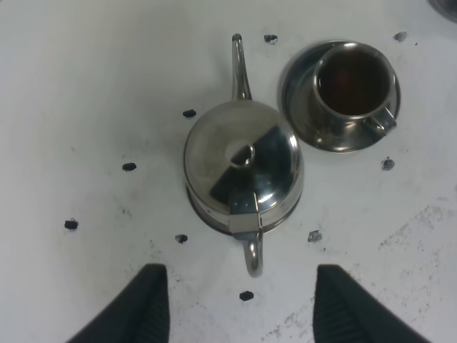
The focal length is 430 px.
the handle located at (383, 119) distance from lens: 329 millimetres
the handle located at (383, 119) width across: 14 millimetres
